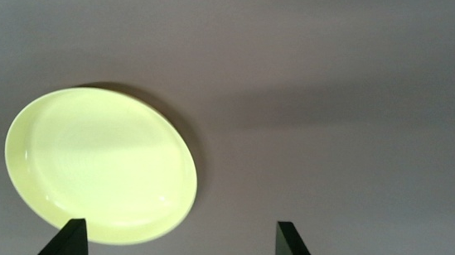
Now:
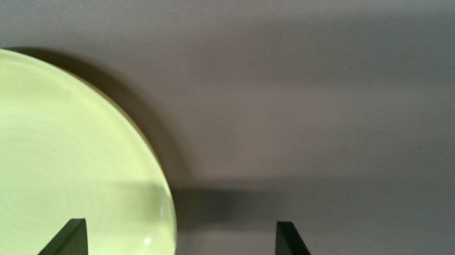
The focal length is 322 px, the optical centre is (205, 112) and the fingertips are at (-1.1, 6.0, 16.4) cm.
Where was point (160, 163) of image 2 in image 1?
[184, 141]
